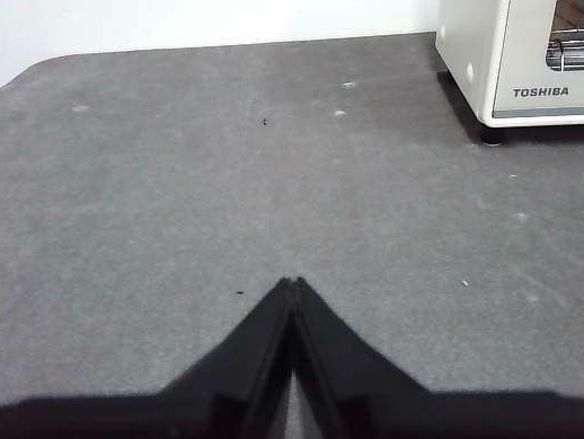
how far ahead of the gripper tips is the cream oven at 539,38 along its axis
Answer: The approach depth from the fingertips to the cream oven at 539,38 is about 0.281 m.
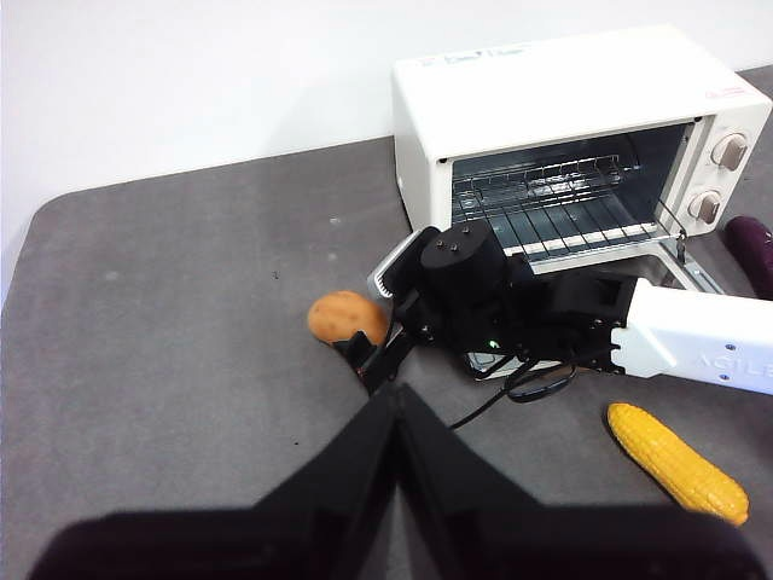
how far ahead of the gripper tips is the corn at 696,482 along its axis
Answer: The approach depth from the fingertips to the corn at 696,482 is about 0.269 m.
